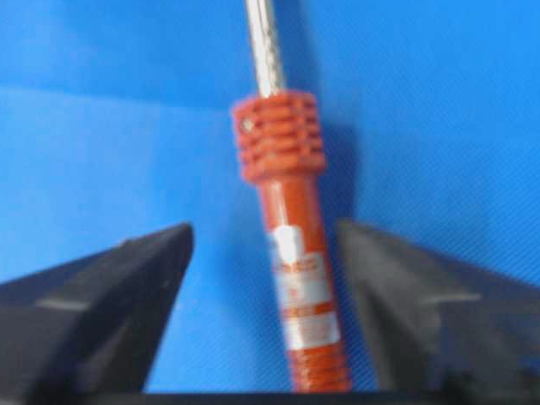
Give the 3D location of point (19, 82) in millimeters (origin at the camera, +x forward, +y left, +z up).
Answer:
(198, 89, 43)

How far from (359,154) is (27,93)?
11.8cm

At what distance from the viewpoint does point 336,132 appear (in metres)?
0.171

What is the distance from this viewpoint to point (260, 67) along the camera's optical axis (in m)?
0.155

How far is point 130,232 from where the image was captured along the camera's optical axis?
7.17 inches

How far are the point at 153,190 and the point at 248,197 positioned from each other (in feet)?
0.106

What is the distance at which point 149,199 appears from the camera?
182mm

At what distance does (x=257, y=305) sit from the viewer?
6.67 inches

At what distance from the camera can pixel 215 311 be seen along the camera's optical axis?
172mm

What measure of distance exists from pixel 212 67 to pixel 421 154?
0.072 metres

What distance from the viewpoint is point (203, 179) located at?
179mm

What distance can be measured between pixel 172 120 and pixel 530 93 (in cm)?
10.9

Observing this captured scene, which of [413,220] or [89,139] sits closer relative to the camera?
[413,220]

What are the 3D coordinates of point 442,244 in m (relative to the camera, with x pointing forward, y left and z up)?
(0.161, -0.050, -0.012)

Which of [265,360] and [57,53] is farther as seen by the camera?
[57,53]

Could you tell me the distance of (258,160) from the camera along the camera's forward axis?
0.147 m

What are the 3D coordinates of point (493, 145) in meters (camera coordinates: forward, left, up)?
(0.161, -0.064, 0.016)

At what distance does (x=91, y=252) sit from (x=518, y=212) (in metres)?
0.133

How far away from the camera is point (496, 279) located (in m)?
0.098

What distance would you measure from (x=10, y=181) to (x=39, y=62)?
0.043m
